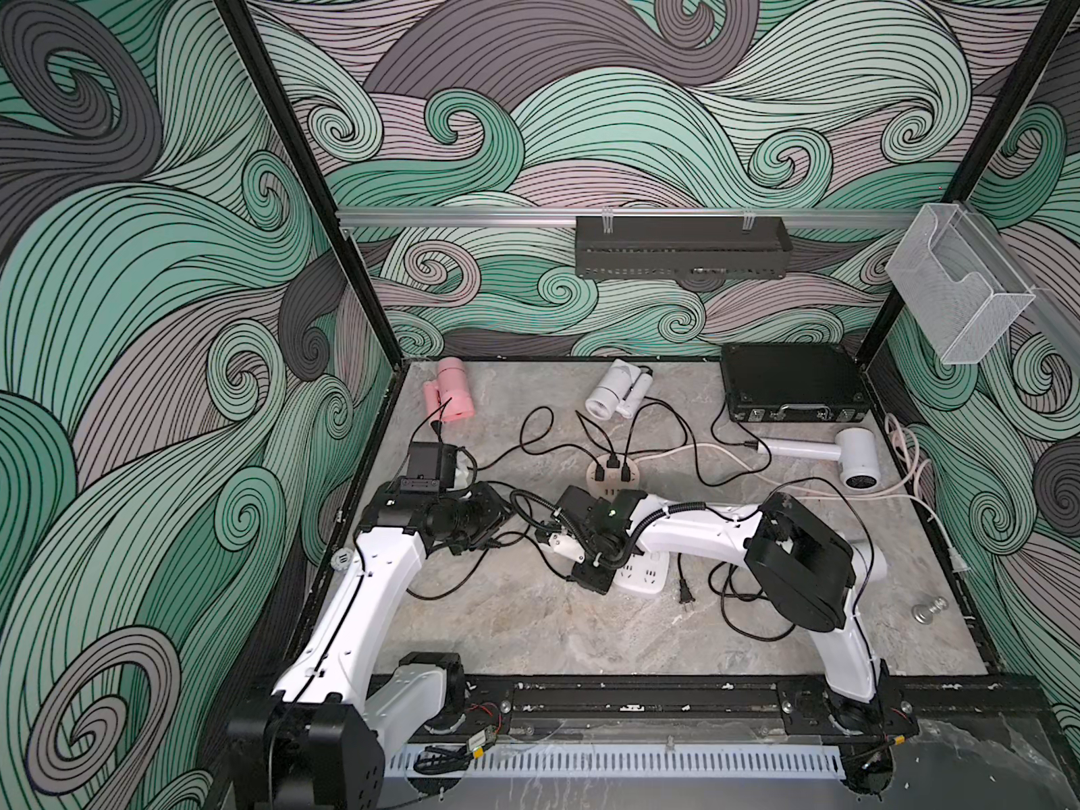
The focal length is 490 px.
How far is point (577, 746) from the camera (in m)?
0.717
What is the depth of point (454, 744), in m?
0.730
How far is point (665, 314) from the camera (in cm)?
118.9
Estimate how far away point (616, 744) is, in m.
0.724
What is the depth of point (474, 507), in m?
0.707
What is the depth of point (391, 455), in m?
1.056
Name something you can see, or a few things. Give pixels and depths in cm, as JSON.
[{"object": "black base rail", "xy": [738, 708], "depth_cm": 75.9}, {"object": "black corner frame post", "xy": [879, 338], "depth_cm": 119.2}, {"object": "black left corner post", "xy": [349, 251], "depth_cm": 101.5}]
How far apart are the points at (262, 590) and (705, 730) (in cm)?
73.6
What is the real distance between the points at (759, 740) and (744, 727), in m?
0.026
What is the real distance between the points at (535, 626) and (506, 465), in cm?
33.5
